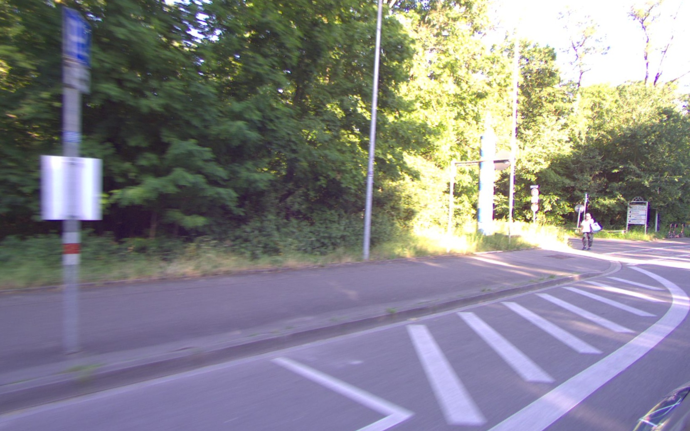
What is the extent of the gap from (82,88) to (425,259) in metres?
9.64

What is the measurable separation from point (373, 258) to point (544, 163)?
25.1 m

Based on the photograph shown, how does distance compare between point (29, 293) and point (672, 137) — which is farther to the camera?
point (672, 137)

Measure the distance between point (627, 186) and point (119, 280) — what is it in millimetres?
37272

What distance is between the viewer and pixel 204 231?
10223 millimetres

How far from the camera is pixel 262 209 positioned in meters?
12.4

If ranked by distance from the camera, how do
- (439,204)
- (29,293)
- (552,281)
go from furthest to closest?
(439,204) → (552,281) → (29,293)

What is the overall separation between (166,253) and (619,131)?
117 ft

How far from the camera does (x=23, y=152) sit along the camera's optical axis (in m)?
7.71

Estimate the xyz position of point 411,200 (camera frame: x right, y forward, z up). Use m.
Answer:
(2.52, 15.98, 0.54)

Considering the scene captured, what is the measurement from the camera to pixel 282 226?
11.2 meters

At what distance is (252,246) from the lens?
1062cm

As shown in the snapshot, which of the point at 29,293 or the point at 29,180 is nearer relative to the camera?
the point at 29,293

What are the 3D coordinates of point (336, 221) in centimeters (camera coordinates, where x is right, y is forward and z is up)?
(-31, 1408, -21)

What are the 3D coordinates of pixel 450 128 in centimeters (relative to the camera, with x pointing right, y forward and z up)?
(473, 1897, 378)

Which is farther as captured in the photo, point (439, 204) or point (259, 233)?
point (439, 204)

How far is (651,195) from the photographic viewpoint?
30.0 m

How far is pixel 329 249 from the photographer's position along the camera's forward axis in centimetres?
1254

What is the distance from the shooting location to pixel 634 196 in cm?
3289

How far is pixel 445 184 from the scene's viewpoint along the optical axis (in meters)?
18.3

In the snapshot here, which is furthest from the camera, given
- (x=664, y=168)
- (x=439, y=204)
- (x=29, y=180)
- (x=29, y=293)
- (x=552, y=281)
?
(x=664, y=168)

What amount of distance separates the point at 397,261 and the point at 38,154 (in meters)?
8.54

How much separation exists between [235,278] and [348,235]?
6.58m
